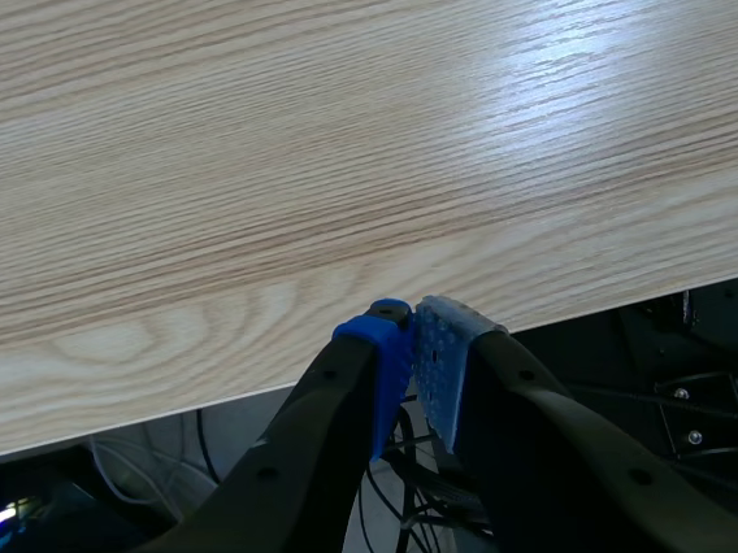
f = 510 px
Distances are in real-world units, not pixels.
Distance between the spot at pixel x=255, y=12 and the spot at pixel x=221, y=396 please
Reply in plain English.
Around 140 mm.
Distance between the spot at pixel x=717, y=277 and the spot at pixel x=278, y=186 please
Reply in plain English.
Around 148 mm.
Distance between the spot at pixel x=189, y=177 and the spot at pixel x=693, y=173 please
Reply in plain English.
Around 172 mm.
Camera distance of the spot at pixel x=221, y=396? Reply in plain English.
Approximately 169 mm.
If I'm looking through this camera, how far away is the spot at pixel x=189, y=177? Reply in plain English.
That's 184 mm.
